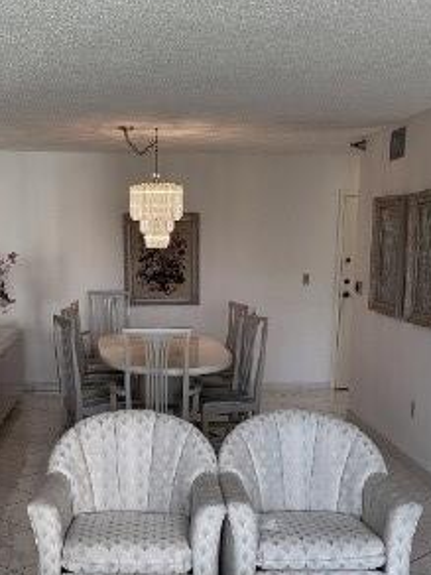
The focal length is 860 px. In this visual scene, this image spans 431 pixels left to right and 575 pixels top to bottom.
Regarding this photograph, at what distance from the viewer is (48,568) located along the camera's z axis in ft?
10.0

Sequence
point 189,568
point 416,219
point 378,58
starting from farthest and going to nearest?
point 416,219 > point 378,58 > point 189,568

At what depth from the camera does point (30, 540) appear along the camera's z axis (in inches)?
166

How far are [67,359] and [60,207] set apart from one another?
10.1 feet

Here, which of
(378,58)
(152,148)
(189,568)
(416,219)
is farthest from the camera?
(152,148)

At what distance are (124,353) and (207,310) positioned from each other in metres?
2.86

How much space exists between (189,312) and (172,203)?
2362 mm

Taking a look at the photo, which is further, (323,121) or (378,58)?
(323,121)

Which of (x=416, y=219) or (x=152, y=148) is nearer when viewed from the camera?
(x=416, y=219)

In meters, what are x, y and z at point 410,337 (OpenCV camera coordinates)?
(1.30, 0.35, 5.84)

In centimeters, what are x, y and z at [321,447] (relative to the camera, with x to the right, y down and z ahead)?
(45, 68, 363)

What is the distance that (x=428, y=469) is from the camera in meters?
5.37

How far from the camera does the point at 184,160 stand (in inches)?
335

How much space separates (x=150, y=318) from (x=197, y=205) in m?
1.18

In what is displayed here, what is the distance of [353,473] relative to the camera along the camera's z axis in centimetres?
357

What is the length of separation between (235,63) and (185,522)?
2.04 meters

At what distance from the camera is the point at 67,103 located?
17.1ft

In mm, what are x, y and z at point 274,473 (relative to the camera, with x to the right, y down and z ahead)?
(252, 791, 3599)

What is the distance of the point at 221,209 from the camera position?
859 cm

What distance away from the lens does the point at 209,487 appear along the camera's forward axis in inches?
131

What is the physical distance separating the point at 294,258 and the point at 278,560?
5.70 meters

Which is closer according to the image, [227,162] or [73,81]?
[73,81]

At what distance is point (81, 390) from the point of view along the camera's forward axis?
19.0 feet
